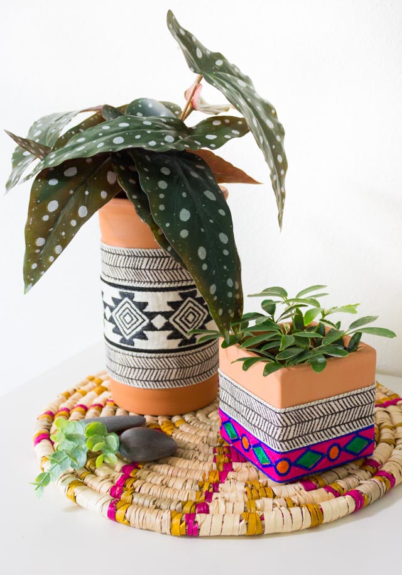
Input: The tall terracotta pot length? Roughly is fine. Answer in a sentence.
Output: The physical length of the tall terracotta pot comes to roughly 217 millimeters.
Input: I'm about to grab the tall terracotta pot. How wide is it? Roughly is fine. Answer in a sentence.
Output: The span of the tall terracotta pot from edge to edge is 103 millimeters.
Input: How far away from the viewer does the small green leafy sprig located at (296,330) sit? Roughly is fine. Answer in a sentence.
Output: The small green leafy sprig located at (296,330) lies at roughly 863 millimeters from the camera.
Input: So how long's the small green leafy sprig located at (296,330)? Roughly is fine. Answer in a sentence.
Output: Measured along its longest side, the small green leafy sprig located at (296,330) is about 185 millimeters.
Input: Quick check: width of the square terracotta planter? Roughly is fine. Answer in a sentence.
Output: The real width of the square terracotta planter is roughly 97 millimeters.
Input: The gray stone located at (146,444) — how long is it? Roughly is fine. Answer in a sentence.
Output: The length of the gray stone located at (146,444) is about 52 millimeters.
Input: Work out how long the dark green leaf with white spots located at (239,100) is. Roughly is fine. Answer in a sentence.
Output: In real life, the dark green leaf with white spots located at (239,100) is about 207 millimeters long.
